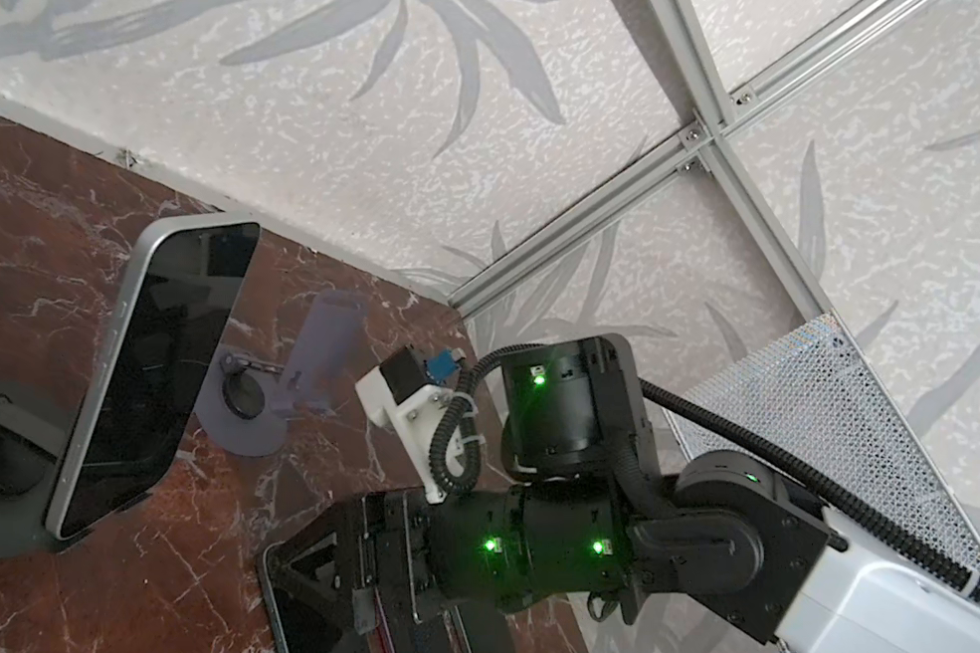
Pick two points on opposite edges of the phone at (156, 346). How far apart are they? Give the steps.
True size ~ 15.2 cm
Edge pixels: (84, 534), (208, 214)
Size in pixels = sqrt((208 - 84)**2 + (534 - 214)**2) = 343 px
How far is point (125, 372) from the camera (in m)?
0.268
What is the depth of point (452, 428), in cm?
39.3
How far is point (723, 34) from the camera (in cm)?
68.9
